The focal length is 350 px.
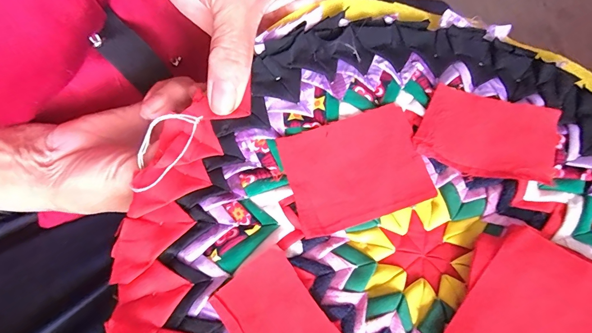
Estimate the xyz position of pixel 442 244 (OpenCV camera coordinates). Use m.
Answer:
(0.073, 0.039, 0.173)

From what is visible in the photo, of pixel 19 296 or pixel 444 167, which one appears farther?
pixel 19 296

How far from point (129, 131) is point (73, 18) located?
7.4cm

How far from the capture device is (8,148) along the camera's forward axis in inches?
8.57

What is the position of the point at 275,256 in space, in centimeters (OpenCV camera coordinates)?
(-0.9, 4.2, 16.4)

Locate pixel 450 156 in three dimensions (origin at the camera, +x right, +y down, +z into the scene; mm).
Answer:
(81, -5, 182)

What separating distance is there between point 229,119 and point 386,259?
0.110m

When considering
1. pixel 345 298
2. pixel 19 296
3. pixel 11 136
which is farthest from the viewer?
pixel 19 296

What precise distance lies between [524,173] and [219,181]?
156mm

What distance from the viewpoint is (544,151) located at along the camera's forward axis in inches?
7.06

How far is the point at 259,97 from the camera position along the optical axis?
191mm

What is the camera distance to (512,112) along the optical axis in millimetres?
189

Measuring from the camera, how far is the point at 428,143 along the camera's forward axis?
183mm

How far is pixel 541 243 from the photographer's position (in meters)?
0.160

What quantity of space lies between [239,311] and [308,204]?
59 millimetres

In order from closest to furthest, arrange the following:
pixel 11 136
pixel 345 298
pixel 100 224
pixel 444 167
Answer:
pixel 345 298 < pixel 444 167 < pixel 11 136 < pixel 100 224

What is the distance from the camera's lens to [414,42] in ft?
0.678

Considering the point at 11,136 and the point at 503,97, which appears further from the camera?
the point at 11,136

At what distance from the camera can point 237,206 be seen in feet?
0.580

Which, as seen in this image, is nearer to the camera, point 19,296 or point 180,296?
point 180,296

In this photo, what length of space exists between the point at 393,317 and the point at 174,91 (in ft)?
0.572

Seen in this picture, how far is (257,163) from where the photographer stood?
0.185m

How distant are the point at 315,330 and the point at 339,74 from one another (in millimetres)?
131
